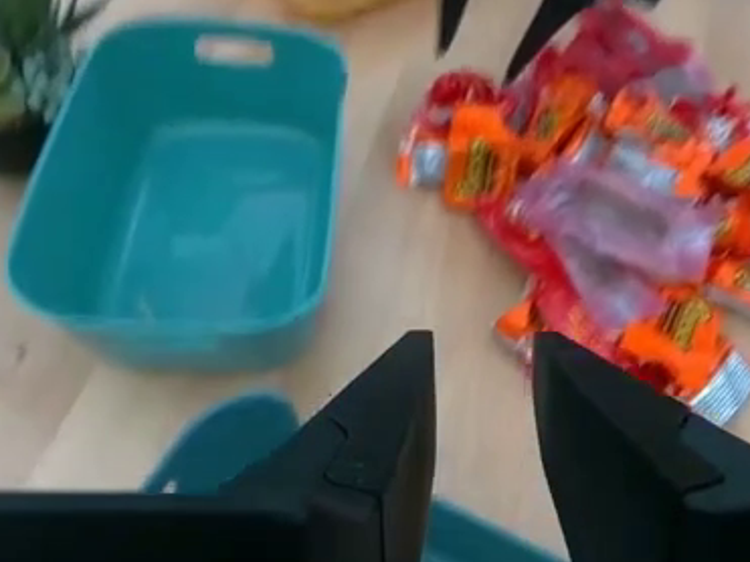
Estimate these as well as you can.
Prompt: In the approach direction, what's the distance between the fingertips and the orange wrapper at pixel (480, 174) (cm)? Round it. Tell me briefly.
Response: 32cm more.

